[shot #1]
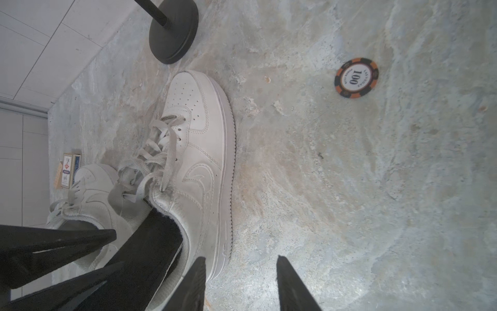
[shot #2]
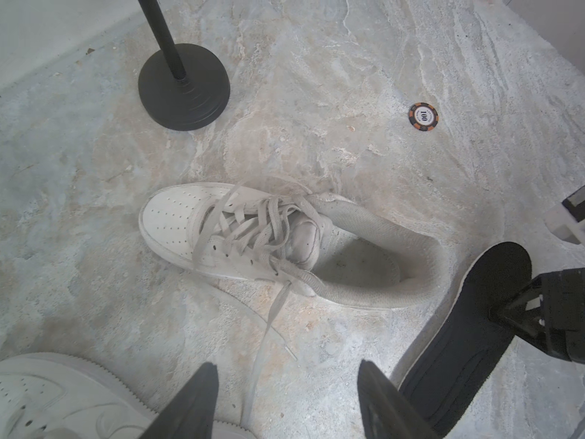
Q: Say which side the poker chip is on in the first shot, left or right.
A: right
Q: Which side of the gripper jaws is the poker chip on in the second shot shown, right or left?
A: right
